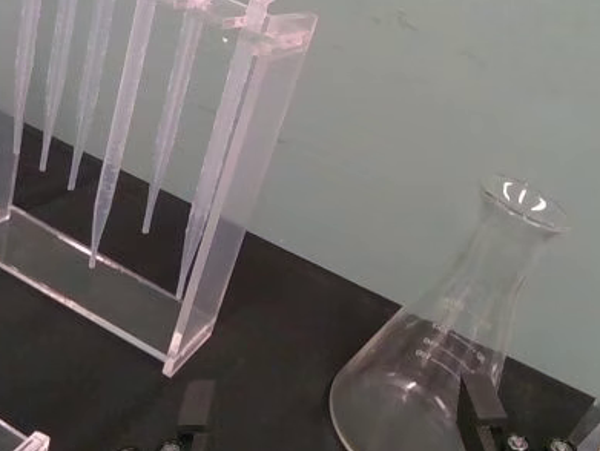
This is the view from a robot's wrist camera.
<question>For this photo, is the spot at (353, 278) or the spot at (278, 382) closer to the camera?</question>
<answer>the spot at (278, 382)</answer>
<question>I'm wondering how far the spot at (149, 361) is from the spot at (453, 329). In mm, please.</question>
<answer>155 millimetres</answer>
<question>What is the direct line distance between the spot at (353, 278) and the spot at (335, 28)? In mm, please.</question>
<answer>286 millimetres</answer>
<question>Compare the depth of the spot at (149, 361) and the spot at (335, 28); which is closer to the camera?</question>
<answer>the spot at (149, 361)</answer>
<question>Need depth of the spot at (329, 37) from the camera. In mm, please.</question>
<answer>635 millimetres</answer>
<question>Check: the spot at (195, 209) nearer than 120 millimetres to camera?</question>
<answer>no</answer>
